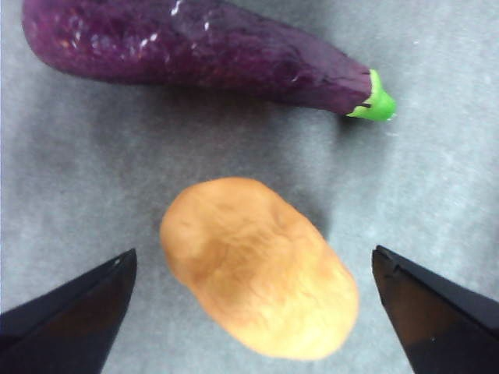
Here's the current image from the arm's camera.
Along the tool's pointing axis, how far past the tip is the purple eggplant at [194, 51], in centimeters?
Approximately 3.1 centimeters.

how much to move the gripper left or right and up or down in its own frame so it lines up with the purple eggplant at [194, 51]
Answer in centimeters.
Left 2.3 centimeters / up 7.3 centimeters.

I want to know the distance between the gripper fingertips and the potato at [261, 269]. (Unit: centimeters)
Approximately 0.5 centimeters.

